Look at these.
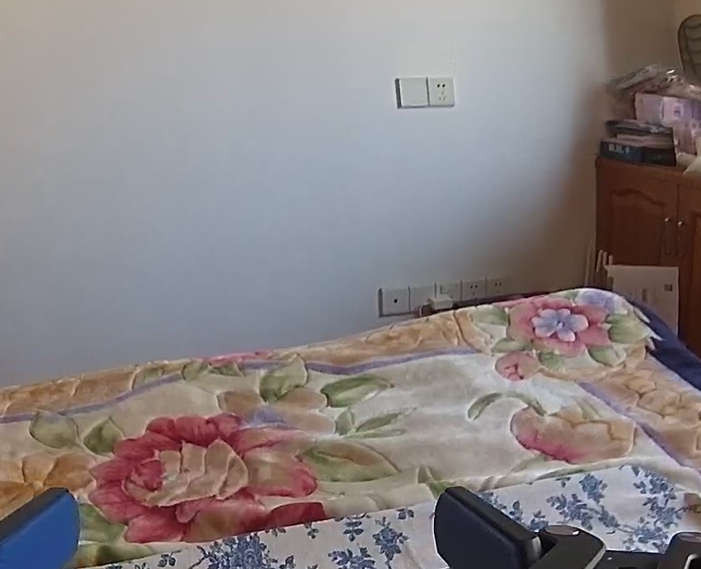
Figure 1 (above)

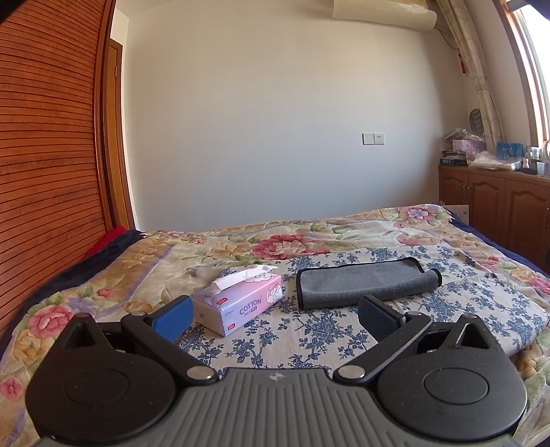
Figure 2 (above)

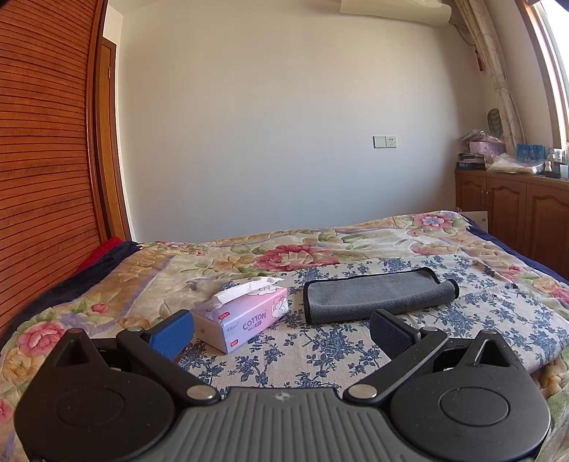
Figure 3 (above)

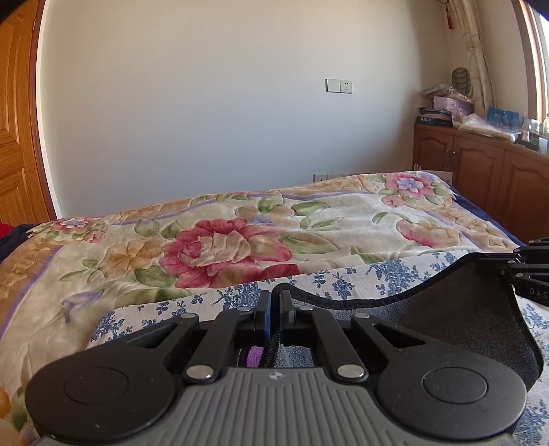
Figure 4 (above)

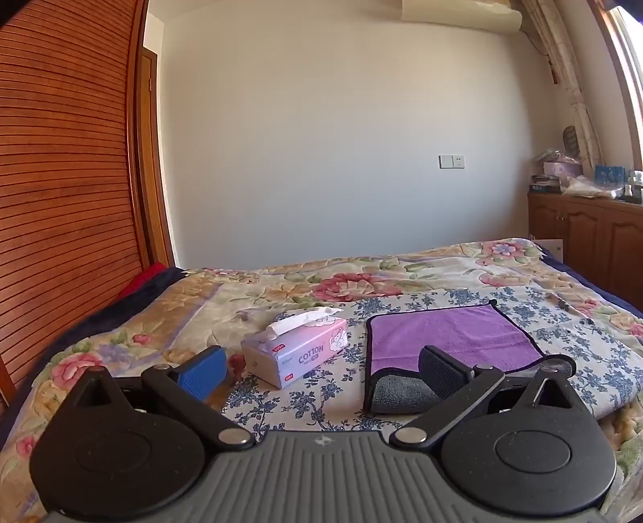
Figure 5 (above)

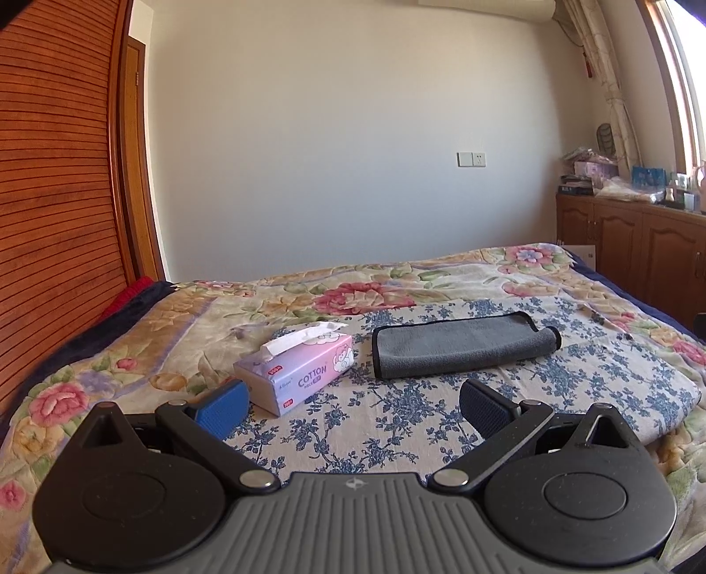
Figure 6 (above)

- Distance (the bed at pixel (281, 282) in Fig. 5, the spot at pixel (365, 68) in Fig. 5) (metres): 1.51
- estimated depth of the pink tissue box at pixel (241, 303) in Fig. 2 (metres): 0.41
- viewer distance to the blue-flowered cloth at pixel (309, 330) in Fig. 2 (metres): 0.39
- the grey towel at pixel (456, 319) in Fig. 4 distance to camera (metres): 0.19
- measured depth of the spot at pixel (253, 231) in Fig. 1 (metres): 1.65
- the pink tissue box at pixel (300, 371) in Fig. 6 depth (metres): 0.41
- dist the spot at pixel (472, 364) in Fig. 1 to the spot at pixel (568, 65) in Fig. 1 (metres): 1.28
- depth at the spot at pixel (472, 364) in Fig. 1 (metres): 0.89
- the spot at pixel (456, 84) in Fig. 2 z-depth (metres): 1.50
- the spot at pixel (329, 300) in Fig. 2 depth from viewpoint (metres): 0.45
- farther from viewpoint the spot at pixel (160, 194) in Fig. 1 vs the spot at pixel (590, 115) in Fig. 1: spot at pixel (590, 115) in Fig. 1
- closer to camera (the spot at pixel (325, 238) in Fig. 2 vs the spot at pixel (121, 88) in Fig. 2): spot at pixel (325, 238) in Fig. 2
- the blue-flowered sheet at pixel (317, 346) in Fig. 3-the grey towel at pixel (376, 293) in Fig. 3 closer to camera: blue-flowered sheet
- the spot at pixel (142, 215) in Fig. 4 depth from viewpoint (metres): 0.66
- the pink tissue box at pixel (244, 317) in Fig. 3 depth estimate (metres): 0.40
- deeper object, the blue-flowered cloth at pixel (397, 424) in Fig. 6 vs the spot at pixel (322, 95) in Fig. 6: spot at pixel (322, 95) in Fig. 6
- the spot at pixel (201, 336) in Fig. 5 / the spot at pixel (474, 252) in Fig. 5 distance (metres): 0.97
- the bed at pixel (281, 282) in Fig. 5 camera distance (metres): 1.01
